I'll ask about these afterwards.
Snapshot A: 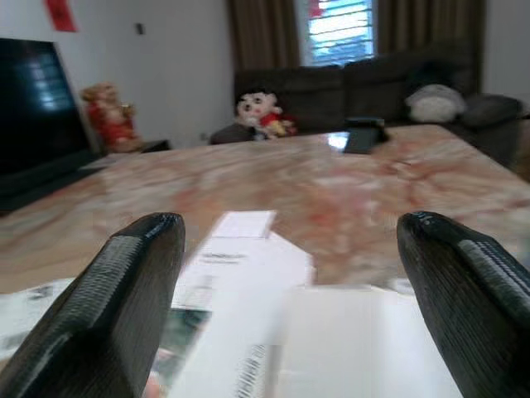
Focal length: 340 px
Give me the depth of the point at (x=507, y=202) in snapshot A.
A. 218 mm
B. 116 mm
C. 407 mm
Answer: C
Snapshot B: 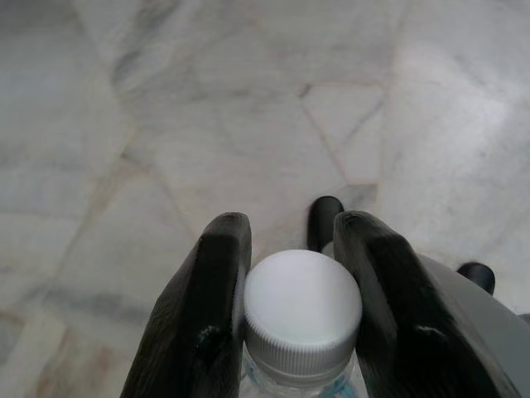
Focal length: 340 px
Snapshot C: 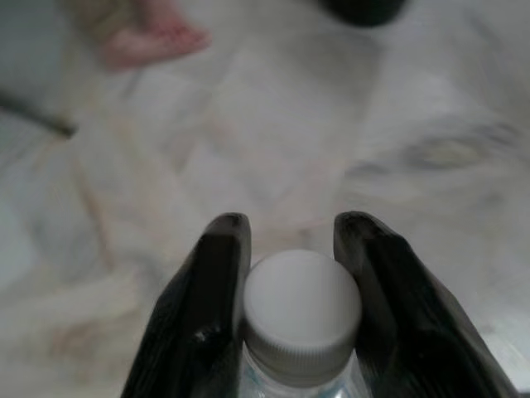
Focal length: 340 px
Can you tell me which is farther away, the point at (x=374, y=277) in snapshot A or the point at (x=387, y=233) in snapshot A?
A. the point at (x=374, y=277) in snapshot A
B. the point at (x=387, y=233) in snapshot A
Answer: B
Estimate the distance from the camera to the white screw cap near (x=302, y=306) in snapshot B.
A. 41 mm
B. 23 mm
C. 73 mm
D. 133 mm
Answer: C
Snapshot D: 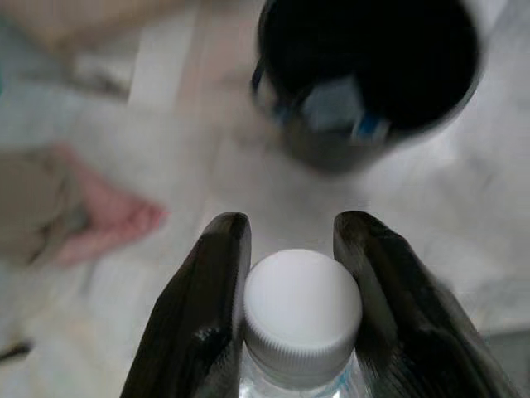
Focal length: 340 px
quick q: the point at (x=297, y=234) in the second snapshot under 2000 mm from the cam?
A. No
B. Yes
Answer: B
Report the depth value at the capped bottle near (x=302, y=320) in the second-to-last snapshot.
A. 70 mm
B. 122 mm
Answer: A
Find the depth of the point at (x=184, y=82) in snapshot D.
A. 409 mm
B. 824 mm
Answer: B
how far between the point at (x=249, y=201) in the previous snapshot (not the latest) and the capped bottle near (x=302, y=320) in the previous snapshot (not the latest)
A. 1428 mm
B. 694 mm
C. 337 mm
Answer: B
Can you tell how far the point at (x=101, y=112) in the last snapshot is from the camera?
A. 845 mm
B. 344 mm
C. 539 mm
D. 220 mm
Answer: A
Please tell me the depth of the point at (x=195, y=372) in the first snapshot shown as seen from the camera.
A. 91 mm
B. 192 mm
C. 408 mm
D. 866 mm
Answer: B
